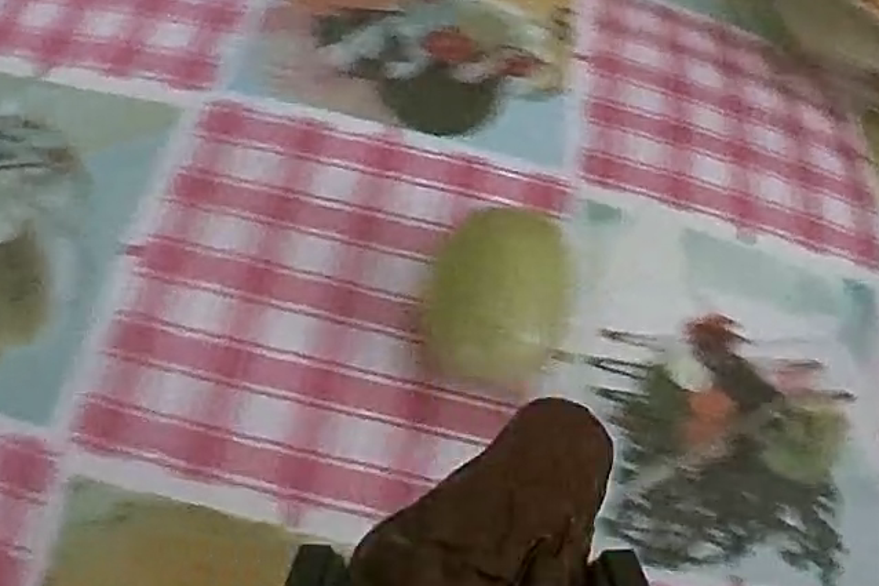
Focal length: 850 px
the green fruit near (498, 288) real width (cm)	4.0
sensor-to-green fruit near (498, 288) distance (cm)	21.6
